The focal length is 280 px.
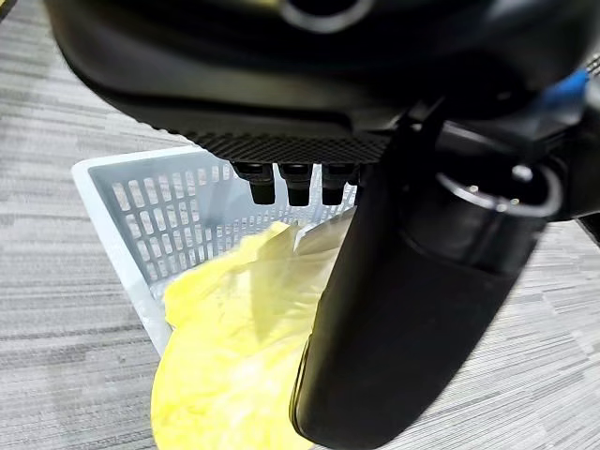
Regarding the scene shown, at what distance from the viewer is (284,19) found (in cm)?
4.2

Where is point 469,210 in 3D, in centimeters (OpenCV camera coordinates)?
(2.7, -0.5, 5.0)

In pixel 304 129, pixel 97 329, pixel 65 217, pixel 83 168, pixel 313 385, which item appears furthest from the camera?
pixel 65 217

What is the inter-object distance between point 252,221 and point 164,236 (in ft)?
0.41

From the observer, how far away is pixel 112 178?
28.6 centimetres

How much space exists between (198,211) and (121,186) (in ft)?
0.30

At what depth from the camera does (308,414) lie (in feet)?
0.31

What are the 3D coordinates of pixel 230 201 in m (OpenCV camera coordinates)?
(-0.116, -0.049, 0.388)

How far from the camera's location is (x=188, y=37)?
4.3 cm

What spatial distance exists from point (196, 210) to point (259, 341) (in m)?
0.27

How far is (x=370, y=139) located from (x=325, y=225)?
10.1 centimetres

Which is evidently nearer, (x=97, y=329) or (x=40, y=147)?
(x=97, y=329)

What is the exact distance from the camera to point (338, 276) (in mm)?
73

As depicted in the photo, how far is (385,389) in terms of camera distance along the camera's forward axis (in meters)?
0.07

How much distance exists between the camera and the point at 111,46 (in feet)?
0.15

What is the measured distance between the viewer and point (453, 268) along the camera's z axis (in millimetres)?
53

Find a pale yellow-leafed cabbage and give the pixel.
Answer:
(239, 360)

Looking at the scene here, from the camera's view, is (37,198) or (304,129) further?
(37,198)
